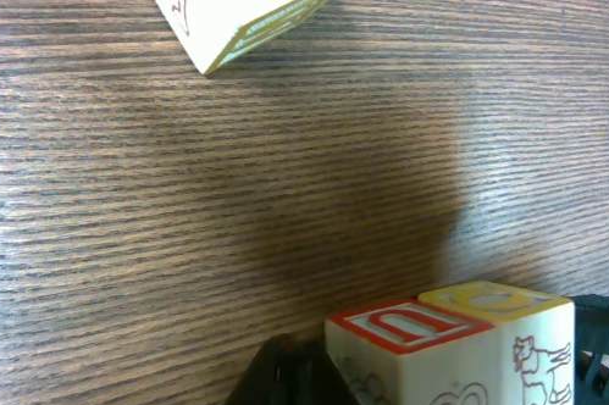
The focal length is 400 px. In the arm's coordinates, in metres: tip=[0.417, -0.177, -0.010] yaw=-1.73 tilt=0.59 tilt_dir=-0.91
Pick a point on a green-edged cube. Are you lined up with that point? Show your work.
Green-edged cube: at (232, 25)
Going straight down, the gripper lands at: (281, 353)
Gap right in the image ≈ -0.022 m
Gap up in the image ≈ 0.066 m
Image right, in the arm's axes = (cos(yaw), sin(yaw)) = (cos(-1.73), sin(-1.73)) = (-0.159, -0.987)
Image up, in the arm's axes = (-sin(yaw), cos(yaw)) = (0.987, -0.159)
Move = gap right × image right + gap up × image up = -0.022 × (-0.159, -0.987) + 0.066 × (0.987, -0.159) = (0.069, 0.011) m
New position = tip + move = (0.417, -0.177) + (0.069, 0.011) = (0.486, -0.166) m
Distance to move = √(0.069² + 0.011²) = 0.070 m
Lined up (within 0.02 m)? 0.070 ≥ 0.02, so no
